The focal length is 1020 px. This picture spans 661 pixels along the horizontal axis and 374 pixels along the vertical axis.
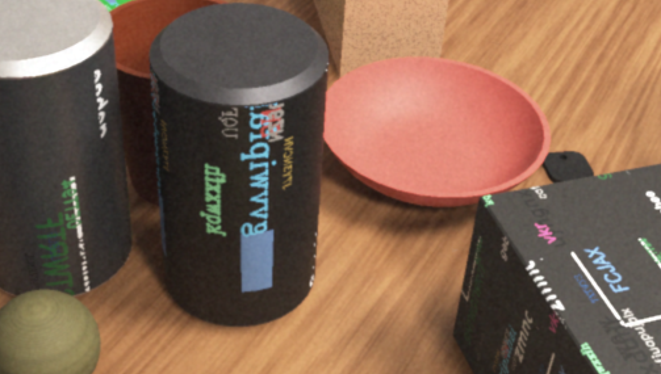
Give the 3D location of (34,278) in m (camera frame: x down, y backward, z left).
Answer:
(0.038, -0.422, 0.122)

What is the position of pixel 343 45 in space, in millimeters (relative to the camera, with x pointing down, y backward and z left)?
(-78, -560, -7)

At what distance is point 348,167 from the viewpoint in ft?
1.56

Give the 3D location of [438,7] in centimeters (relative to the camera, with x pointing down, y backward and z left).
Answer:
(-9.8, -55.5, -5.9)

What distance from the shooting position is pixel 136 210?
48.2 cm

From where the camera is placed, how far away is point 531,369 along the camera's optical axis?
365 millimetres

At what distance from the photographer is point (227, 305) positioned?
1.369ft

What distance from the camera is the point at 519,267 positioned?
0.36 meters

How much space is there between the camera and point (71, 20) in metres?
0.38

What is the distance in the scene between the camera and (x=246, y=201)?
0.38m

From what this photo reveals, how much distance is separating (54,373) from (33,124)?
91mm

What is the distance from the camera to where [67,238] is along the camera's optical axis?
1.351ft

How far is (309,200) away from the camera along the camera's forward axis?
0.40 metres
